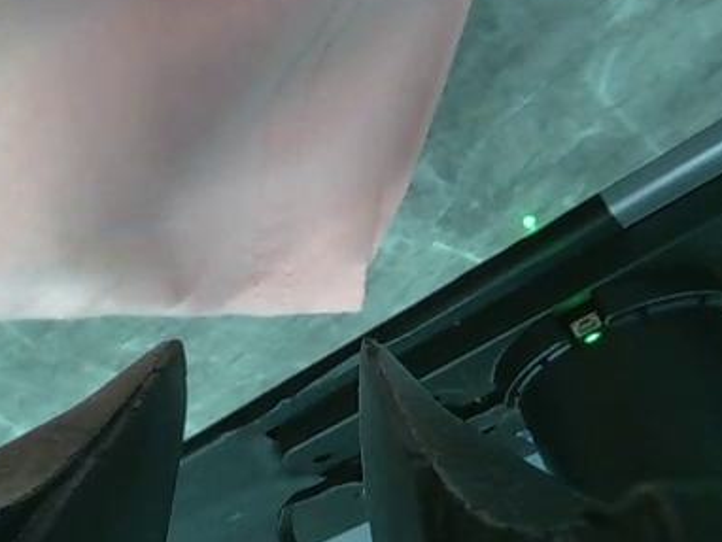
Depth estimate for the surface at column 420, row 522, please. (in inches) By my estimate, the surface at column 420, row 522 is 3.0 inches from the camera.
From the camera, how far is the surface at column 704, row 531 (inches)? The depth of the surface at column 704, row 531 is 1.3 inches.
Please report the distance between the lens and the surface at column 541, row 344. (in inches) The estimated depth of the surface at column 541, row 344 from the camera is 7.8 inches.
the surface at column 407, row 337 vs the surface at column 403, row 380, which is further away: Out of the surface at column 407, row 337 and the surface at column 403, row 380, the one further from the camera is the surface at column 407, row 337.
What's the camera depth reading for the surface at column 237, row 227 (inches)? The distance from the camera to the surface at column 237, row 227 is 6.0 inches.
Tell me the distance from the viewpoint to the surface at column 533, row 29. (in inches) The camera sees the surface at column 533, row 29 at a depth of 5.3 inches.
